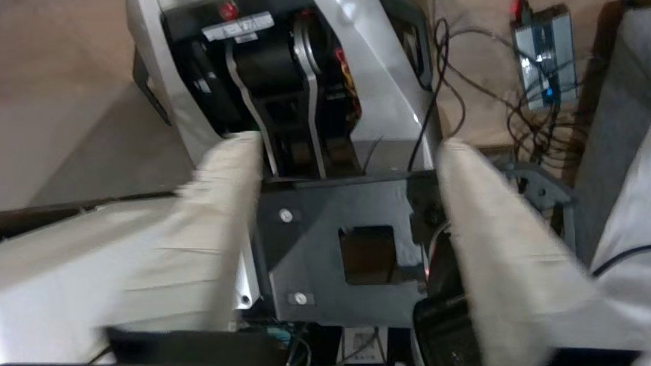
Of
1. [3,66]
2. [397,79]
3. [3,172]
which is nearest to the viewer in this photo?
[397,79]

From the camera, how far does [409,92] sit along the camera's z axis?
0.691 metres

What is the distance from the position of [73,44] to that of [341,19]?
844mm

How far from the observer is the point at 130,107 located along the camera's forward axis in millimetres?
1038

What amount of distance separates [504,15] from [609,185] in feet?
1.327

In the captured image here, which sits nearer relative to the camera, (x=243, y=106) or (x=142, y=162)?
(x=243, y=106)

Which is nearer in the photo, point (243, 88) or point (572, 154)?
point (243, 88)

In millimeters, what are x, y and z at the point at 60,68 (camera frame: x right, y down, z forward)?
(-780, -337, 1091)

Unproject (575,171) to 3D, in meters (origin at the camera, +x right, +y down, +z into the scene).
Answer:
(0.679, -0.033, 1.045)

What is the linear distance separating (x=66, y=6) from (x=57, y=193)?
0.479 m

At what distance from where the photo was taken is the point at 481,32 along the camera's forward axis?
83.6cm

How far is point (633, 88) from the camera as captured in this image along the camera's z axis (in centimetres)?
64.0

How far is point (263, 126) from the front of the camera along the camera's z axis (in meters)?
0.825

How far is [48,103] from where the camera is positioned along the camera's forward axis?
1112 millimetres

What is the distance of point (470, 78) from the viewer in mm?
929

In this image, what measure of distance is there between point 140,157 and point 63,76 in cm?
37.6

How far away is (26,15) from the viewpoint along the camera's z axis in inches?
38.28

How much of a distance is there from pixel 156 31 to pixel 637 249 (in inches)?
37.00

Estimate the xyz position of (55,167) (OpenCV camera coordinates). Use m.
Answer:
(-0.623, -0.036, 0.863)

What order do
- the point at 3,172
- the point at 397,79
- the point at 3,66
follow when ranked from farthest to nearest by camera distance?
the point at 3,66
the point at 3,172
the point at 397,79

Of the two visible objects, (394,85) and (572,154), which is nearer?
(394,85)

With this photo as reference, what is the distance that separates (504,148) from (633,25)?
0.461 metres

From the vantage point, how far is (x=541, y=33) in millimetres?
772
